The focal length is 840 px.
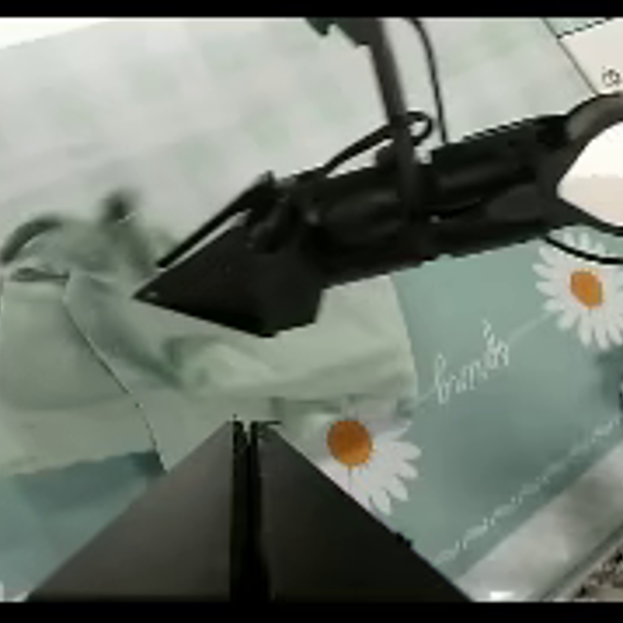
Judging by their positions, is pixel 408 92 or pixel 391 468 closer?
pixel 391 468

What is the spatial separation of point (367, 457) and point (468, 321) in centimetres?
16.8

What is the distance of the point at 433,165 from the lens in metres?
0.45

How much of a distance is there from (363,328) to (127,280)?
7.79 inches

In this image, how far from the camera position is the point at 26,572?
20.34 inches

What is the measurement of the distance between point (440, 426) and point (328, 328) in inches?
4.75

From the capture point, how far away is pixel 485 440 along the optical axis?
700mm

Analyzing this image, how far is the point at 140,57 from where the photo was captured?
700mm

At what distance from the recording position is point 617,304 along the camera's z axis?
82.8cm

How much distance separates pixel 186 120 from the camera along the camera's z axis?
2.284 feet

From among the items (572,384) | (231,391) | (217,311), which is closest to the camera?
(217,311)

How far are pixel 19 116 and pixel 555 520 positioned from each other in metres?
0.54

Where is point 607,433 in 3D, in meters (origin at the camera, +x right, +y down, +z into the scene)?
(0.262, 0.108, 0.758)

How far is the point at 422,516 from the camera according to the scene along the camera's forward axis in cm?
64.8

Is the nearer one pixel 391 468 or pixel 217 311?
pixel 217 311

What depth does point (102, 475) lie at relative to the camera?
55.9 centimetres

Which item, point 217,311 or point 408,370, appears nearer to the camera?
point 217,311

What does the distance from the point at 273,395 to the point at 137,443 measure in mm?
112

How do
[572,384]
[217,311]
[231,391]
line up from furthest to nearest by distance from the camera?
1. [572,384]
2. [231,391]
3. [217,311]

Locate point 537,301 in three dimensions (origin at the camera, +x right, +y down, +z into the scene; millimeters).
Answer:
(208, -10, 785)

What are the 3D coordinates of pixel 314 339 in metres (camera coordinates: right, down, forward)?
(0.003, 0.022, 0.667)

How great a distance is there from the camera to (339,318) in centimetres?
68.5

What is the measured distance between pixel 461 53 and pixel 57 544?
2.030 ft
